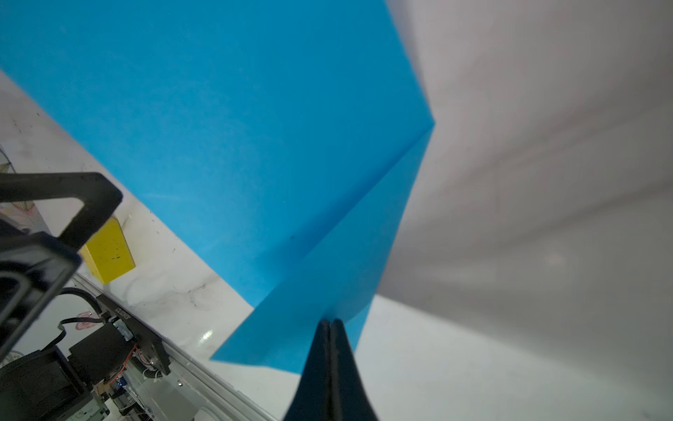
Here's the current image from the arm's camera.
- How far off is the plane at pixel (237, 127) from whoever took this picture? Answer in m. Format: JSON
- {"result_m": 0.070}
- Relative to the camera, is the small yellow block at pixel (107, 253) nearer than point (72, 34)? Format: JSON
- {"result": false}
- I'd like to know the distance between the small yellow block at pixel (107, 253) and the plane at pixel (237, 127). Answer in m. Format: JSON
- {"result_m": 0.269}
